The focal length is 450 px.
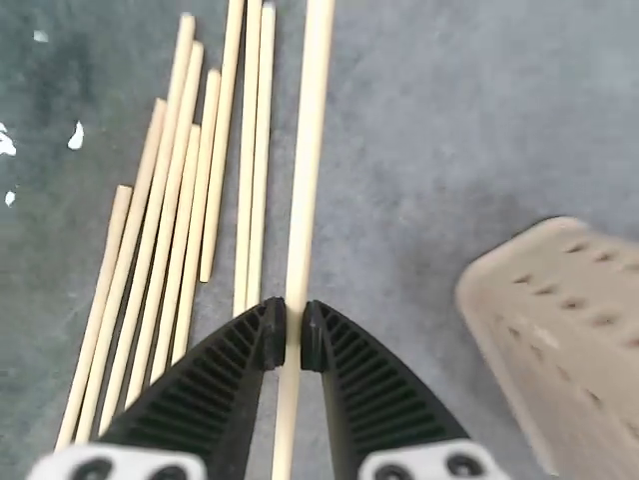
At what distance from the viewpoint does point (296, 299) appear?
132 millimetres

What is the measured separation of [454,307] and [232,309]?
0.11m

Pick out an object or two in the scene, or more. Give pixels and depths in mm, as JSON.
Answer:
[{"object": "single chopstick", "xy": [308, 181], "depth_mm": 120}]

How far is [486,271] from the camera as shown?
219mm

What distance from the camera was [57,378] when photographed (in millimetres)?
210

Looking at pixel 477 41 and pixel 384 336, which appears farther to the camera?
pixel 384 336

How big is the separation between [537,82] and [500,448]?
19.5cm

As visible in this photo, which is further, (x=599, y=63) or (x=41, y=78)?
(x=599, y=63)

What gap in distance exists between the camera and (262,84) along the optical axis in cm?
19.1

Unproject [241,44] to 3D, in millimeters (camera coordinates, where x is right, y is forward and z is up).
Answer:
(-37, 190, 82)

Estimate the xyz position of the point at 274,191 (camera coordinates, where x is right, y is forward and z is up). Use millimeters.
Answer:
(-25, 206, 22)

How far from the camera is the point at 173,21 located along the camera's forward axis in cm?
18.4

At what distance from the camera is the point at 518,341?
0.18m

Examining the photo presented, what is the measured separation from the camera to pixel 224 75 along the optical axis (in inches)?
7.45

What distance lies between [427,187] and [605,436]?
4.78 inches

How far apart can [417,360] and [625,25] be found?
7.47 inches

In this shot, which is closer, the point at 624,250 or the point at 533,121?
the point at 624,250

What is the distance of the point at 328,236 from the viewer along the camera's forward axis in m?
0.21
